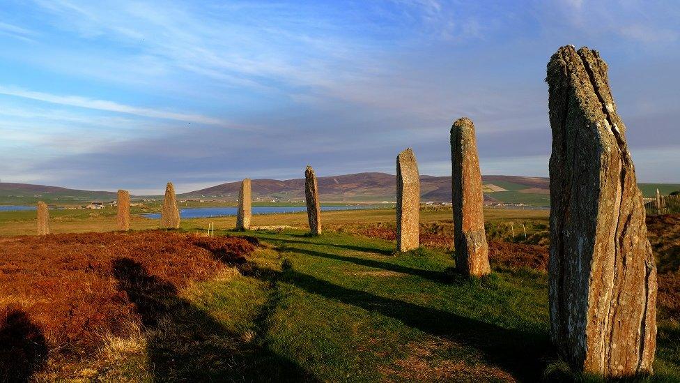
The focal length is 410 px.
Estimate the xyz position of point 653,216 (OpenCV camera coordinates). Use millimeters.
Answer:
(19107, 1530, 24812)

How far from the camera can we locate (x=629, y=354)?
5473 mm

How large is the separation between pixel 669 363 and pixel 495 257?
11522 mm

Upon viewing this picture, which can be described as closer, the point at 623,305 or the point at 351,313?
the point at 623,305

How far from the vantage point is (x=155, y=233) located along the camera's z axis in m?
22.5

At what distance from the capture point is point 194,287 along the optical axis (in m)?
11.3

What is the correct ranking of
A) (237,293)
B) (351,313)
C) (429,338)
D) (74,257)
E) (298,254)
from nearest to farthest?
1. (429,338)
2. (351,313)
3. (237,293)
4. (74,257)
5. (298,254)

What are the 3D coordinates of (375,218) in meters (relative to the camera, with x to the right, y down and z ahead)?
(4.43, 3.42, 51.22)

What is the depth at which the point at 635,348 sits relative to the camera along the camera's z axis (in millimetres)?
5461

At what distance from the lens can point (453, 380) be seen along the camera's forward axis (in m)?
6.01

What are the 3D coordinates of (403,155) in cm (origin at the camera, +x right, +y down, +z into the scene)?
(303, -172, 1933)

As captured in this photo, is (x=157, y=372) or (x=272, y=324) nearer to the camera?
(x=157, y=372)

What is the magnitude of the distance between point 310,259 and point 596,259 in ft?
41.9

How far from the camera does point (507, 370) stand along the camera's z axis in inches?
248

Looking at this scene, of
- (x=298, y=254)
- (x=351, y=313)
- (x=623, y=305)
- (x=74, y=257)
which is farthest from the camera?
(x=298, y=254)

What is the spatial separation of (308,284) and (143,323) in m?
5.08

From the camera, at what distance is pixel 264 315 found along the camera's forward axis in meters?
9.41

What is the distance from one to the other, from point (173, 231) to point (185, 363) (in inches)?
752

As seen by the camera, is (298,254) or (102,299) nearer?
(102,299)

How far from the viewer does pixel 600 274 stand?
17.6 feet

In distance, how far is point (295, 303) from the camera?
1032 cm

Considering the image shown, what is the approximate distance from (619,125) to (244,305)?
8.72 meters

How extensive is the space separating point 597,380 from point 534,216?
43.3 metres
